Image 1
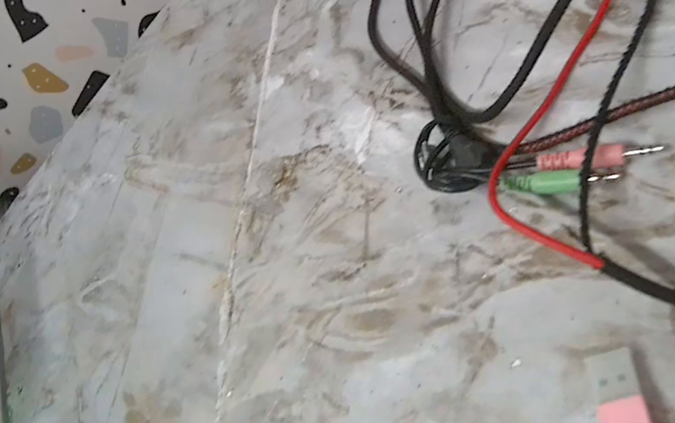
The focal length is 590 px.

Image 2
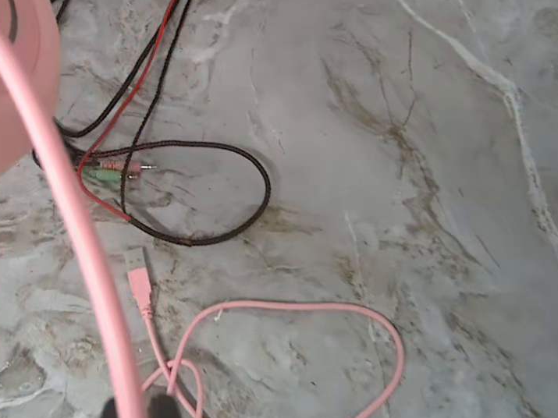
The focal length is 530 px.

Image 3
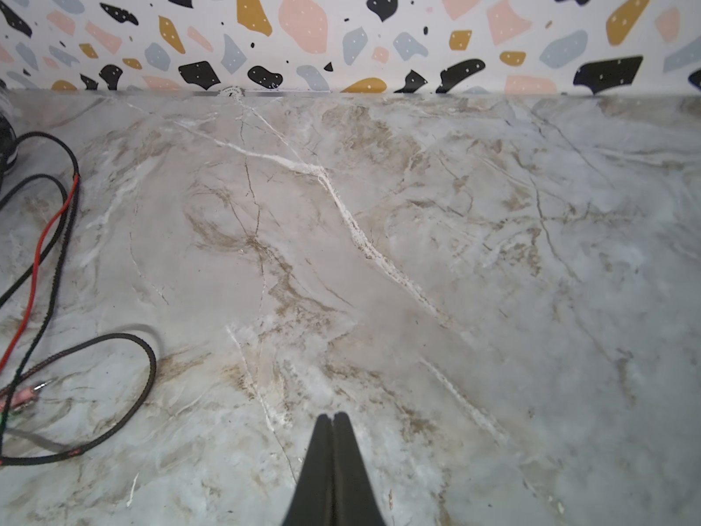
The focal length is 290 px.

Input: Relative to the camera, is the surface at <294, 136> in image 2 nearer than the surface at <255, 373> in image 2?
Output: no
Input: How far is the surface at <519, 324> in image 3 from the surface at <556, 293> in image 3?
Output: It's about 0.039 m.
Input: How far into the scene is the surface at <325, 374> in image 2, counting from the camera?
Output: Roughly 0.394 m.
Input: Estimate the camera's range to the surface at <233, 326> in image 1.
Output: It's 0.325 m away.
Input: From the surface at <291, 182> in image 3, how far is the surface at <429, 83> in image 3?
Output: The distance is about 0.216 m.
